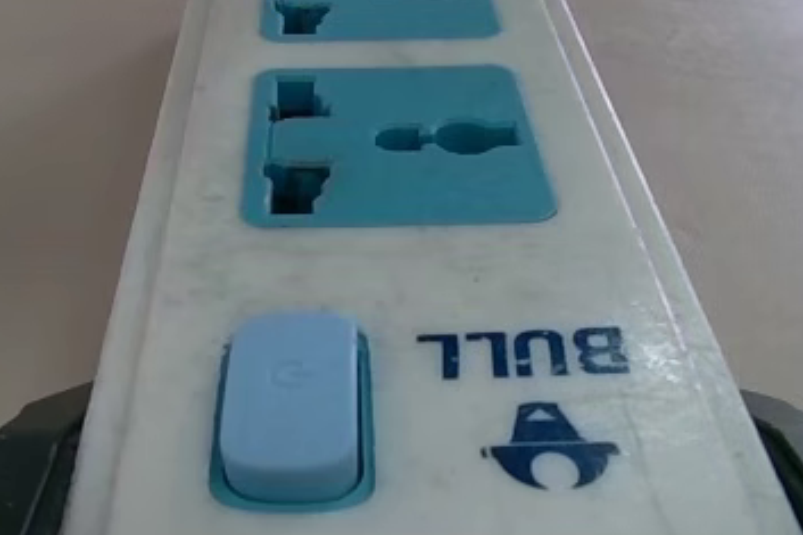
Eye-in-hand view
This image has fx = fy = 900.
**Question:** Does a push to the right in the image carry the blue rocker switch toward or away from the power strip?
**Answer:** toward

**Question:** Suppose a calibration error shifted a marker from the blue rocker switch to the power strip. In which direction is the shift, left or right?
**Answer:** right

